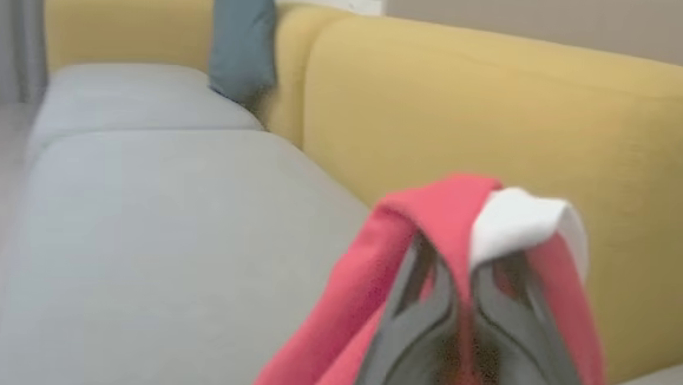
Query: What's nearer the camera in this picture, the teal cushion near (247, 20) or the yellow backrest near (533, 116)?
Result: the yellow backrest
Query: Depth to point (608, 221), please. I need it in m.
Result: 0.619 m
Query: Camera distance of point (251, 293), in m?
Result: 0.725 m
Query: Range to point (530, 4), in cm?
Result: 117.5 cm
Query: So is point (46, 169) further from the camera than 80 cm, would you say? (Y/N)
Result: Y
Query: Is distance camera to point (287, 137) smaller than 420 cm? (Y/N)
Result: Y
